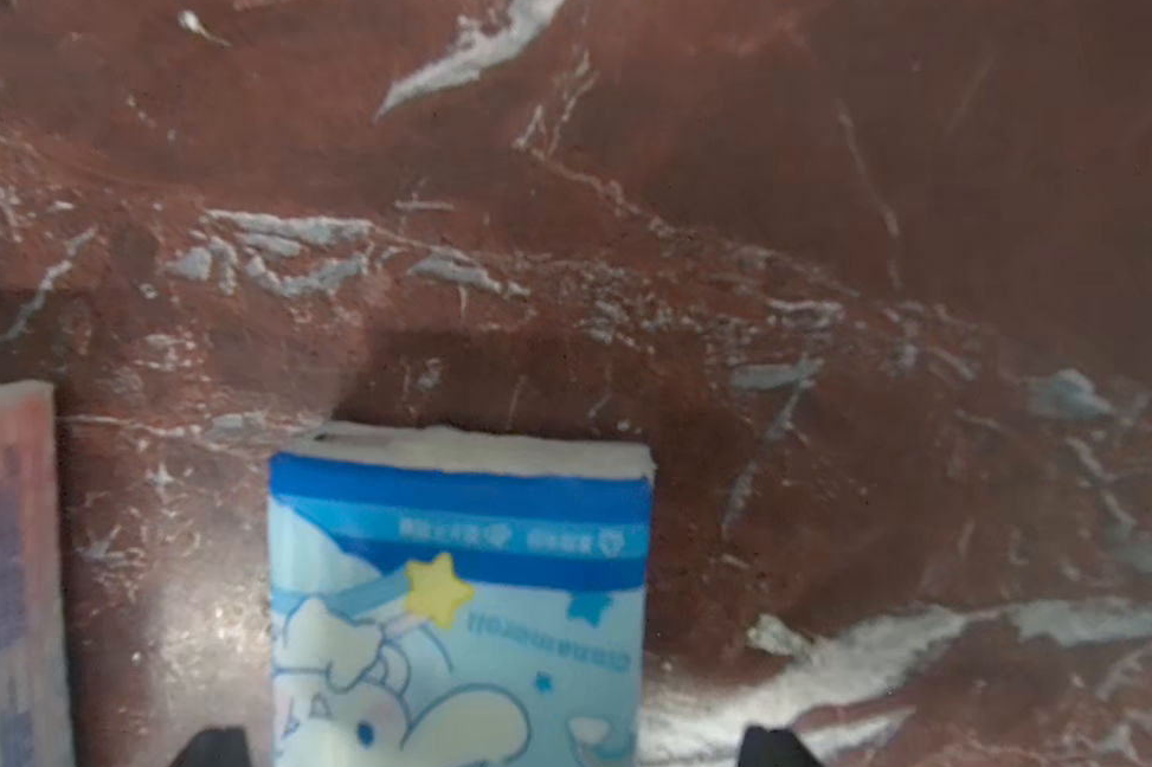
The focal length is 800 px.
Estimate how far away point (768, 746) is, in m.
0.089
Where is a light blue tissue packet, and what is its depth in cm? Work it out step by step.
Position in the image: (456, 588)
Edge pixels: (275, 714), (633, 730)
Span in pixels = √((633 − 275)² + (730 − 714)²) = 358 px
True span ≈ 5.0 cm
Depth = focal length × true span ÷ span in pixels = 800 × 5.0 ÷ 358 = 11.2 cm
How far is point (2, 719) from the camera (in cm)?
12.7
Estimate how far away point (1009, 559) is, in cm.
12.1
